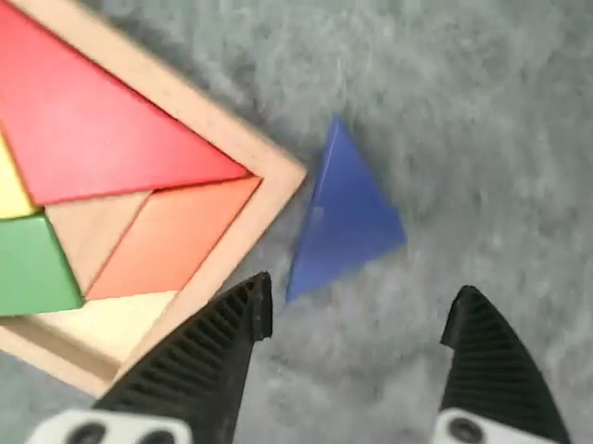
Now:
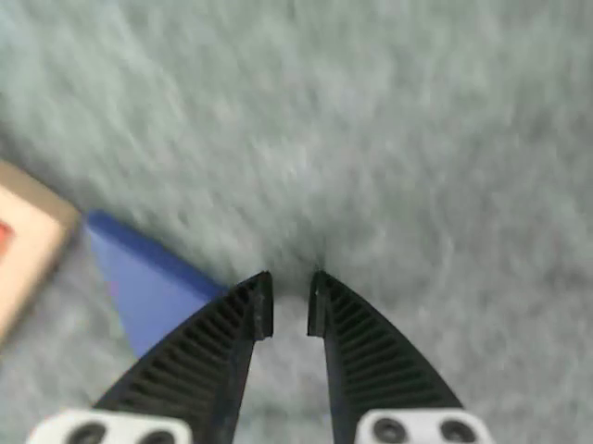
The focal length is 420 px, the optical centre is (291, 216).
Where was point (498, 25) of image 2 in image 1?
out of view
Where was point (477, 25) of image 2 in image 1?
out of view
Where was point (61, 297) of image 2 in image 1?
[279, 246]
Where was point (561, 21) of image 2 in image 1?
out of view
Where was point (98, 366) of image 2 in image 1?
[296, 311]
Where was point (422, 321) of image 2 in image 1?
[578, 252]
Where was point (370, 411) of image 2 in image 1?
on the gripper
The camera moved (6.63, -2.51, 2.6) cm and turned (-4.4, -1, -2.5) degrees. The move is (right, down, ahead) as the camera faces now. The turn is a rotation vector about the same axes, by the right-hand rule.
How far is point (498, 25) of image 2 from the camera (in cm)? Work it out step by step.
Match in image 1: out of view, so can't triangulate
Depth: about 8.6 cm
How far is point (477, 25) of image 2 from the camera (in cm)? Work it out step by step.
Match in image 1: out of view, so can't triangulate
Depth: about 8.7 cm
